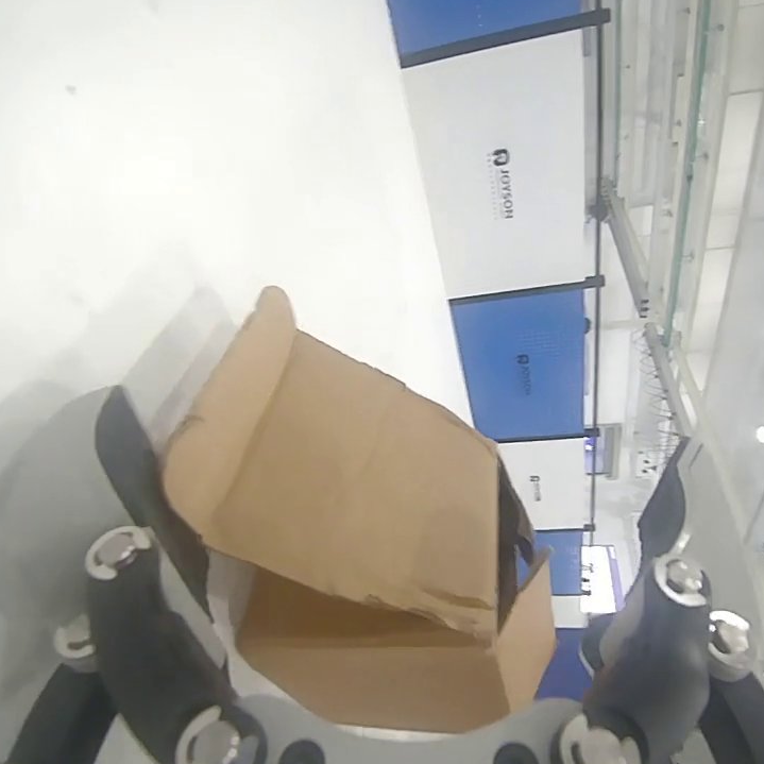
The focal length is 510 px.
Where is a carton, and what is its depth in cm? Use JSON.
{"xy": [376, 491], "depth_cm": 13.9}
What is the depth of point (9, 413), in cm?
9.3
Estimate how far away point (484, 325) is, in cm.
351.3
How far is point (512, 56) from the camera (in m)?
2.43
